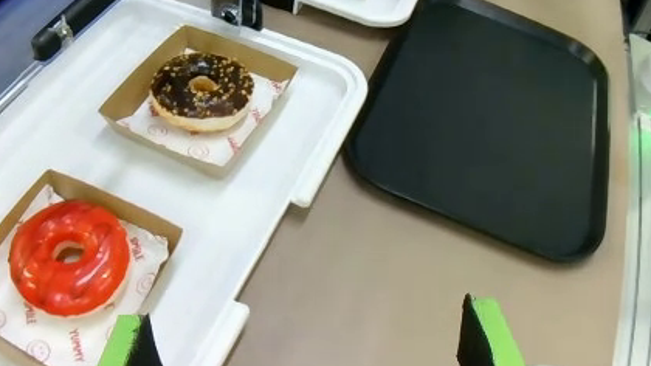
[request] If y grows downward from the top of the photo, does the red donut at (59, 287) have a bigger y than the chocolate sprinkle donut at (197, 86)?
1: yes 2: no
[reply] 1: yes
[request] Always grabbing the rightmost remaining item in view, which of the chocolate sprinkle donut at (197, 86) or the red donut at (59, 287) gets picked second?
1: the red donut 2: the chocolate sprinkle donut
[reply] 1: the red donut
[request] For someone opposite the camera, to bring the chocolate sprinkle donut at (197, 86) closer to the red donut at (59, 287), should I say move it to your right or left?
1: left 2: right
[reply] 2: right
